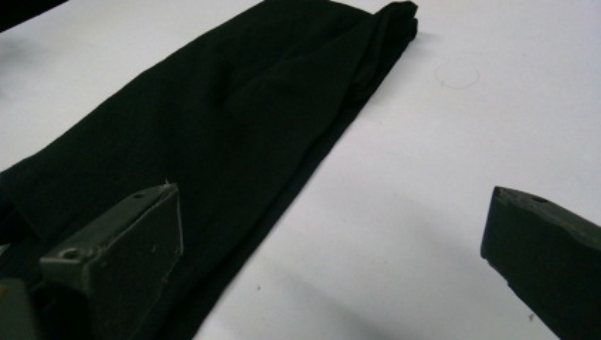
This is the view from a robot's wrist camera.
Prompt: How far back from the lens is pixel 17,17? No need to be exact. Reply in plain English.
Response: 53 cm.

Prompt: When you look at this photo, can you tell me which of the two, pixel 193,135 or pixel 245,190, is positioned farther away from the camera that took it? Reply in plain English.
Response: The farther one is pixel 193,135.

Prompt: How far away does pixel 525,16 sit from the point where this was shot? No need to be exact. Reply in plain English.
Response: Approximately 26 cm.

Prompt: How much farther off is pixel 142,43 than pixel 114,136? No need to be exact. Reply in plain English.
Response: Just about 12 cm.

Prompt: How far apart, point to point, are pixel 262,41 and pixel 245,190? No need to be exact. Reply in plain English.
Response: Somewhere around 18 cm.

